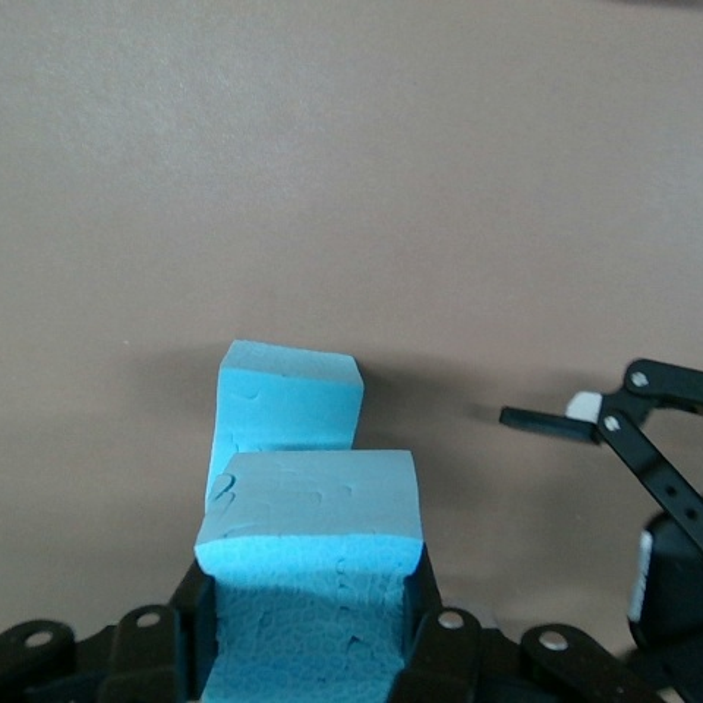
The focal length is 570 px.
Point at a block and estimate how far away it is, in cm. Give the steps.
Location: (281, 396)
Edges: (215, 420), (353, 435)
Size in the image = √((353 − 215)² + (435 − 420)²) = 139 px
Actual size ≈ 5.4 cm
Distance = focal length × actual size ÷ size in the image = 570 × 5.4 ÷ 139 = 22.1 cm
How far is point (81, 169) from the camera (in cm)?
25.6
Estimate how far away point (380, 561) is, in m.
0.14
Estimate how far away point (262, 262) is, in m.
0.27
